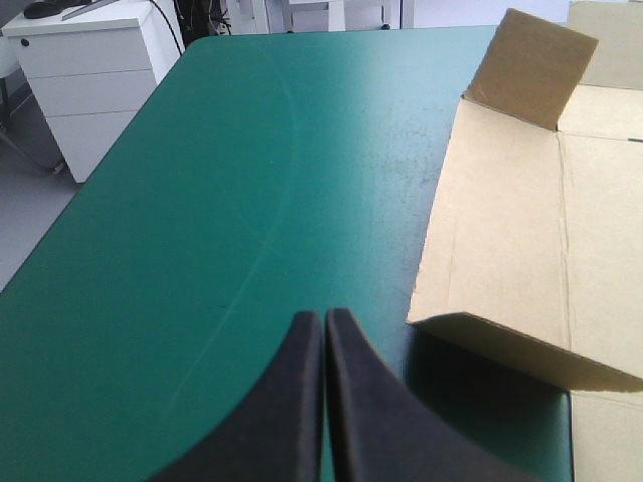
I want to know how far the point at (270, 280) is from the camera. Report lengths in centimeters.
36.1 cm
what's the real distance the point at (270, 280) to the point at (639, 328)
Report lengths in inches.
9.4 in
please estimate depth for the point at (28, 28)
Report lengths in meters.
1.472 m
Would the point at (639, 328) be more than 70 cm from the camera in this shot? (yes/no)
no
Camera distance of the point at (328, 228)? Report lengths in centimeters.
40.1 cm
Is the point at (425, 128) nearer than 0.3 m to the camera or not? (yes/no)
no
